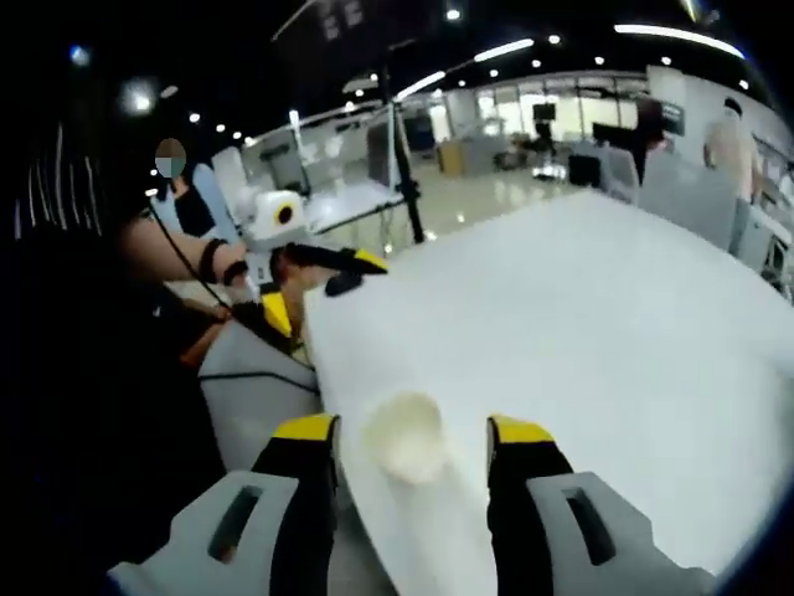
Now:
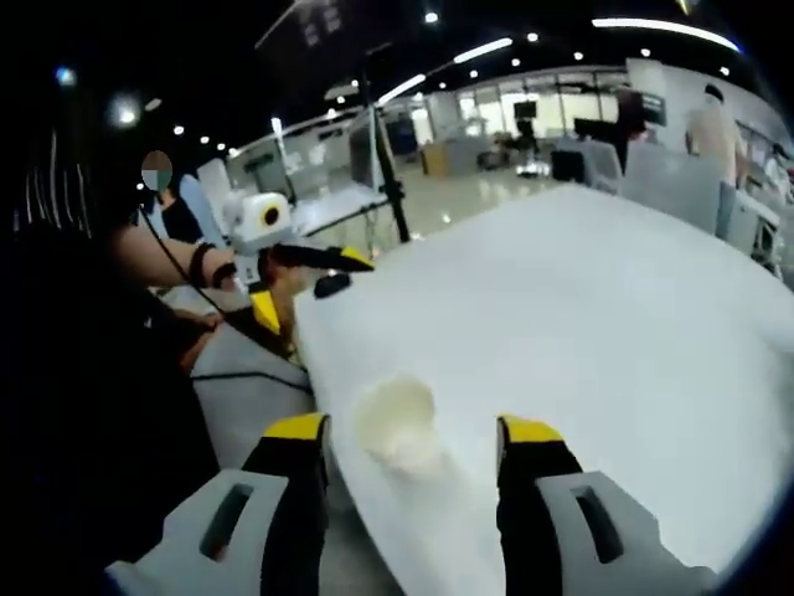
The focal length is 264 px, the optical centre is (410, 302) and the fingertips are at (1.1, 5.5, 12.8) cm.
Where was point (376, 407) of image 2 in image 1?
[382, 419]
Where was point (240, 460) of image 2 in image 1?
[248, 461]
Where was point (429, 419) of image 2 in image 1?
[435, 431]
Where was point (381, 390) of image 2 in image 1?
[388, 403]
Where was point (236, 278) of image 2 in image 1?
[247, 277]
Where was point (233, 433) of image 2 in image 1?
[239, 434]
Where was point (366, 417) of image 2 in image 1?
[371, 428]
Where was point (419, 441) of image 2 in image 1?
[423, 451]
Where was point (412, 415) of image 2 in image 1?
[417, 427]
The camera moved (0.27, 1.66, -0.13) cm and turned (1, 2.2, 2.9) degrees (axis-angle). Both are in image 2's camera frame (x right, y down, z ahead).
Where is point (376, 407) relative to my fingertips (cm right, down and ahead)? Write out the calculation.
In image 1: (382, 419)
Lens distortion: too large to triangulate
Depth ≈ 20.6 cm
Right of the camera ≈ -2.8 cm
Down from the camera ≈ 8.8 cm
Offset = (right, down, depth) − fingertips = (-2.8, 8.8, 20.6) − (1.1, 5.5, 12.8) = (-3.9, 3.3, 7.8) cm
If I closed now, would that point be between the fingertips? no
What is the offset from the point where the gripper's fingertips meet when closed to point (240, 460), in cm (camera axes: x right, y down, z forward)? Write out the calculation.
In image 1: (248, 461)
Lens distortion: too large to triangulate
Depth ≈ 18.5 cm
Right of the camera ≈ -16.9 cm
Down from the camera ≈ 15.6 cm
Offset = (right, down, depth) − fingertips = (-16.9, 15.6, 18.5) − (1.1, 5.5, 12.8) = (-18.0, 10.1, 5.7) cm
If I closed now, would that point be between the fingertips? no
